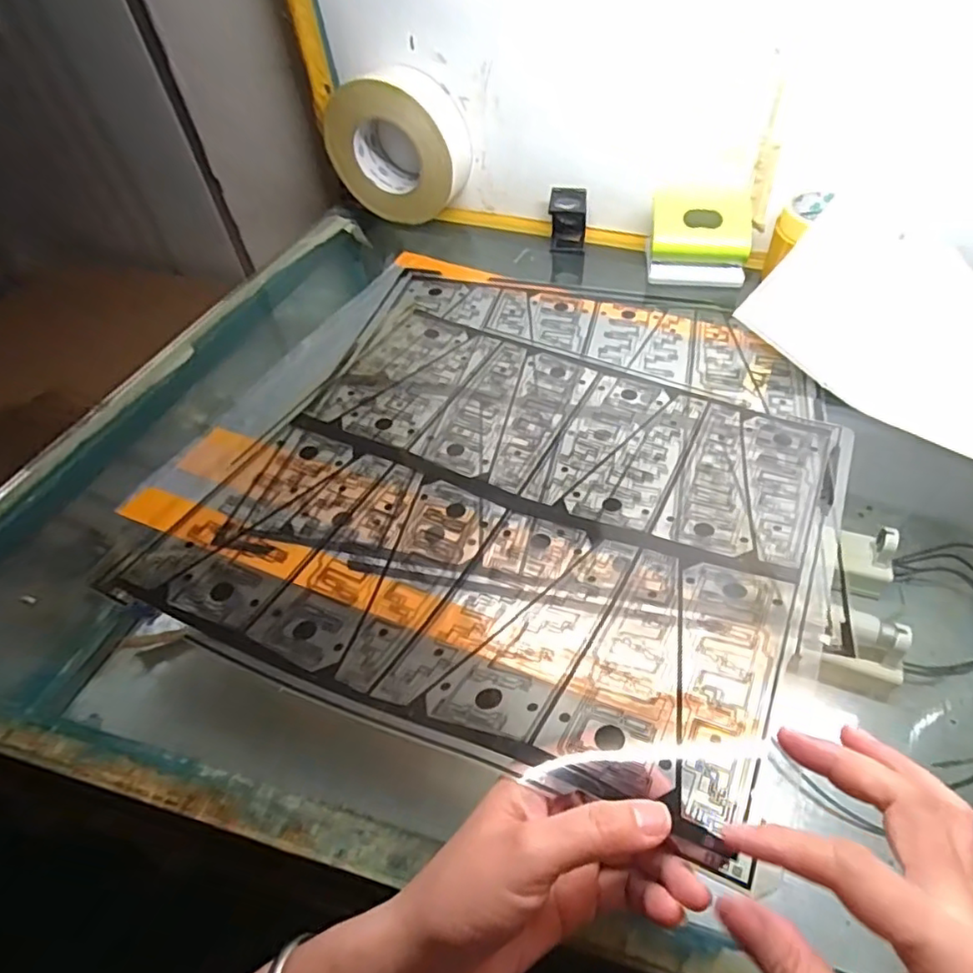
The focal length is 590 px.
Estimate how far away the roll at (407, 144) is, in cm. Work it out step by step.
Endpoints: (399, 65), (399, 224)
True size ~ 17.3 cm
Size in pixels = 224 - 65 = 159 px
Depth = focal length * true size / size in pixels = 590 * 17.3 / 159 = 64.2 cm
